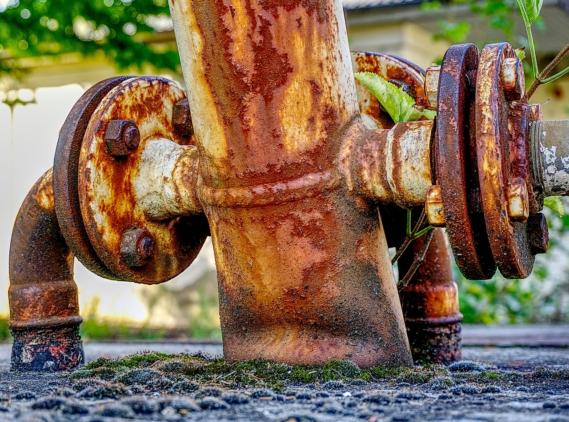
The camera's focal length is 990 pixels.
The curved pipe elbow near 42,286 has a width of 0.058 metres.
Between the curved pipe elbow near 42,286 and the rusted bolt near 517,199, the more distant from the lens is the curved pipe elbow.
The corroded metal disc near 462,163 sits 0.653 metres from the camera.
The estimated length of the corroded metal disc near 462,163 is 0.157 metres.
